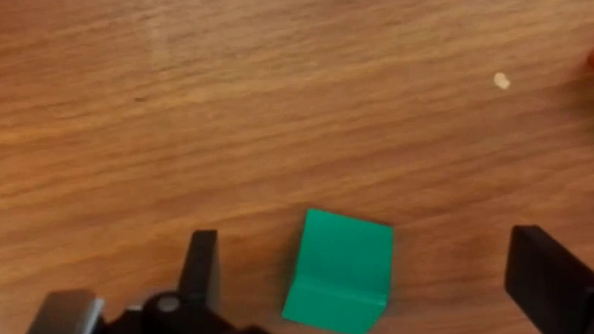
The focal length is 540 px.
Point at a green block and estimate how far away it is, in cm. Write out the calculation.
Location: (338, 294)
Opposite edges: (329, 329), (356, 218)
Apparent span = sqrt((356 - 329)^2 + (329 - 218)^2) = 114 px
Actual span: about 3.6 cm
Distance from the camera = focal length * actual span / apparent span = 540 * 3.6 / 114 = 17.1 cm
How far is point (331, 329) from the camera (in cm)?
17.2
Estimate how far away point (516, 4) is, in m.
0.166
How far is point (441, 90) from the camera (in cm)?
17.1
